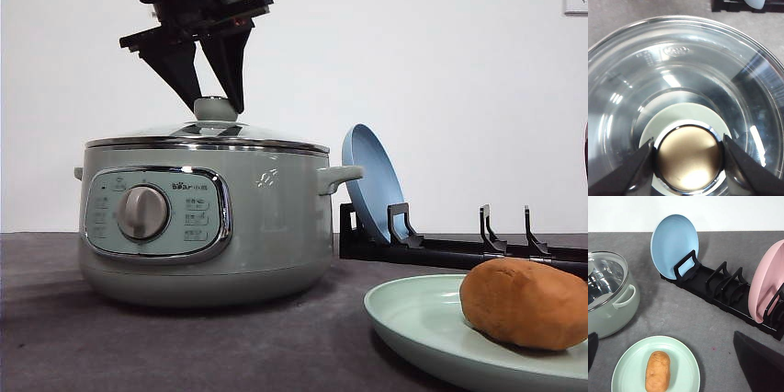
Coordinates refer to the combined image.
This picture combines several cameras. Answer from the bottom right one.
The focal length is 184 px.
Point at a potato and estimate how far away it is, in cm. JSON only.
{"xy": [657, 369], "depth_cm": 39.3}
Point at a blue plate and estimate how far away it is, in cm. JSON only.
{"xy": [672, 241], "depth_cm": 59.9}
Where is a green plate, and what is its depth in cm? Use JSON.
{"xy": [629, 371], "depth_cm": 44.6}
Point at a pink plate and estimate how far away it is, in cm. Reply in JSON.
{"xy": [772, 277], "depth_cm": 48.5}
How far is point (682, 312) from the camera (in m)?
0.55
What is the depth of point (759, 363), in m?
0.09
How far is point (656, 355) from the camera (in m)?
0.42
